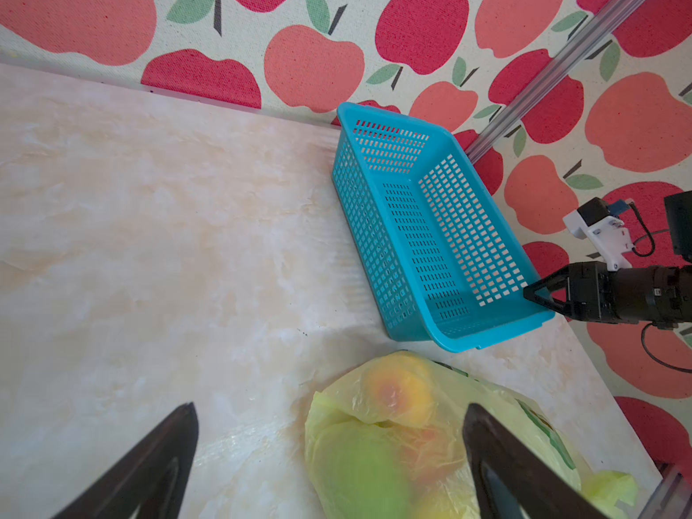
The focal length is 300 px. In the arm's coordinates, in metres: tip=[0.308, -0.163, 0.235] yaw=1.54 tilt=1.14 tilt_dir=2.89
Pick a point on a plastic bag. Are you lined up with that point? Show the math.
Plastic bag: pixel (387, 466)
Going straight down, the gripper lands at: (217, 454)
Error right in the image ≈ 0.115 m
Error up in the image ≈ -0.008 m
Image right, in the arm's axes = (cos(yaw), sin(yaw)) = (cos(1.54), sin(1.54)) = (0.031, 1.000)
Image up, in the arm's axes = (-sin(yaw), cos(yaw)) = (-1.000, 0.031)
Move = error right × image right + error up × image up = 0.115 × (0.031, 1.000) + (-0.008) × (-1.000, 0.031) = (0.012, 0.115) m
Target = tip + move = (0.308, -0.163) + (0.012, 0.115) = (0.320, -0.048) m
Distance to move = √(0.012² + 0.115²) = 0.116 m
Lined up (within 0.02 m)? 0.116 ≥ 0.02, so no
